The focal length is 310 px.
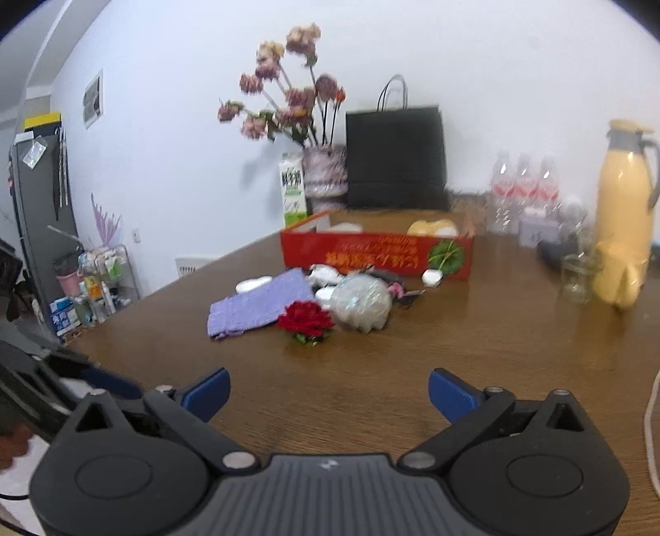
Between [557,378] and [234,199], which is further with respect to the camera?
[234,199]

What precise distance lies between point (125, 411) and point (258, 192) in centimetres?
107.8

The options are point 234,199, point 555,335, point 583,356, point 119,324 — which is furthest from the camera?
point 234,199

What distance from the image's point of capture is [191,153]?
43.46 inches

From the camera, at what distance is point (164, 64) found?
0.950 metres

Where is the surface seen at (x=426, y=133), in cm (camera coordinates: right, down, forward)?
(22.7, -38.9, 62.6)

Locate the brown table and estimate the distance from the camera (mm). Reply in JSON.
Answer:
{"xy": [371, 371], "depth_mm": 281}

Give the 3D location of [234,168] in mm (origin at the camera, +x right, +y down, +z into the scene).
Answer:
(-364, -489, 1044)

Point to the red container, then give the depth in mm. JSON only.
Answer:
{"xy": [375, 252], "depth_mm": 483}

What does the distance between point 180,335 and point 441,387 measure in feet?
1.165

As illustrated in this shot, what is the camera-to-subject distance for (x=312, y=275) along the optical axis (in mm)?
453

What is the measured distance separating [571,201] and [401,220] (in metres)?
0.462

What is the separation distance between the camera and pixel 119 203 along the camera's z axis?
148.0 centimetres

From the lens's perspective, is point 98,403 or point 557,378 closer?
point 98,403

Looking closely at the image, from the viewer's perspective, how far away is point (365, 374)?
0.277 metres

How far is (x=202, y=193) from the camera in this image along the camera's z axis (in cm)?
116.2

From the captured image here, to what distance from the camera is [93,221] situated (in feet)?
5.684

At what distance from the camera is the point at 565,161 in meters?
0.568

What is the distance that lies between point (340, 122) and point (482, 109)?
0.409 metres
